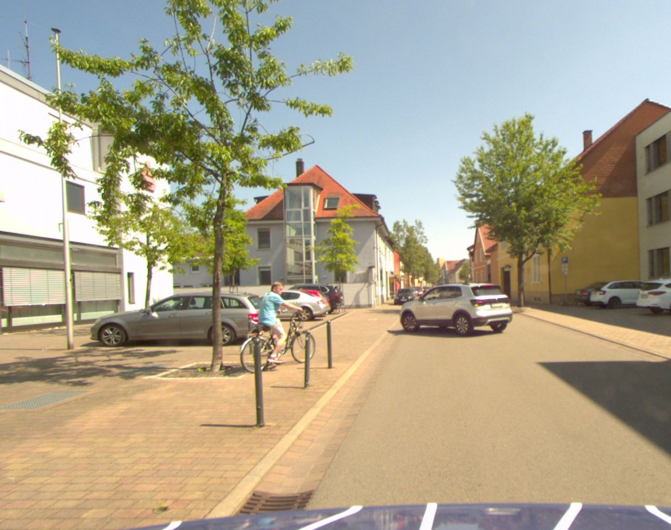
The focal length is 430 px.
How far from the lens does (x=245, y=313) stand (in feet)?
40.6

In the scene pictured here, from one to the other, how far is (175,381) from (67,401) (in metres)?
1.54

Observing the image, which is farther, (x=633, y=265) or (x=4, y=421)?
(x=633, y=265)

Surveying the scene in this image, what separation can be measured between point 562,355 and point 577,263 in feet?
65.9

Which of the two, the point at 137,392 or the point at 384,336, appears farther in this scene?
the point at 384,336

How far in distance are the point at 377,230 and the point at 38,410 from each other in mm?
30114

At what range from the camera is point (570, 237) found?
2540 cm

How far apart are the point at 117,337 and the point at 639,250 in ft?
91.5

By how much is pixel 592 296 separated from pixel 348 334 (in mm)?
14224

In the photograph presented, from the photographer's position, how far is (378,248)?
117 ft

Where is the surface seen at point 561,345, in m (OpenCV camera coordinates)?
(5.84, 2.06, 9.89)

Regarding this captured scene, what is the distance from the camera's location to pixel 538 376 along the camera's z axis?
673 cm

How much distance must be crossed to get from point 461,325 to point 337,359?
4.06 m

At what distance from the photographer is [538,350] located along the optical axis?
938 centimetres

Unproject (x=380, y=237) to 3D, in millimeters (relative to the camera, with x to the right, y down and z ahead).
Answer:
(4548, -2521, 39681)

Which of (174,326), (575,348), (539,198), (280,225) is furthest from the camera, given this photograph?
(280,225)

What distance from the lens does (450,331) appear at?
46.7 ft

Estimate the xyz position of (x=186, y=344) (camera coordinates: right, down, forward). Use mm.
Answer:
(-3717, 2135, 12399)

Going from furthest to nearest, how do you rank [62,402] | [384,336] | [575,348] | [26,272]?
1. [26,272]
2. [384,336]
3. [575,348]
4. [62,402]

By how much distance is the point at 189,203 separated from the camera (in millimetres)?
9608

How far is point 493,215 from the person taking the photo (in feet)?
77.1

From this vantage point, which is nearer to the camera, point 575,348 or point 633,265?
point 575,348

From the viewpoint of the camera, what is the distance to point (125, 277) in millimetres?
23404
